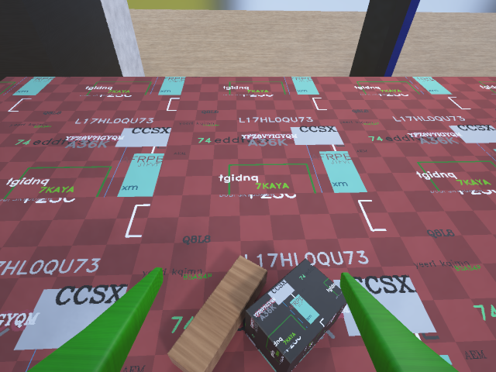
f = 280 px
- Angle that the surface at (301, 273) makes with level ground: 0°
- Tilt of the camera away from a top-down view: 46°
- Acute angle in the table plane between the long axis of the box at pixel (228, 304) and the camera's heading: 31°
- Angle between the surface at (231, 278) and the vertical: 90°
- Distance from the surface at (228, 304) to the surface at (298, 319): 6.1 centimetres
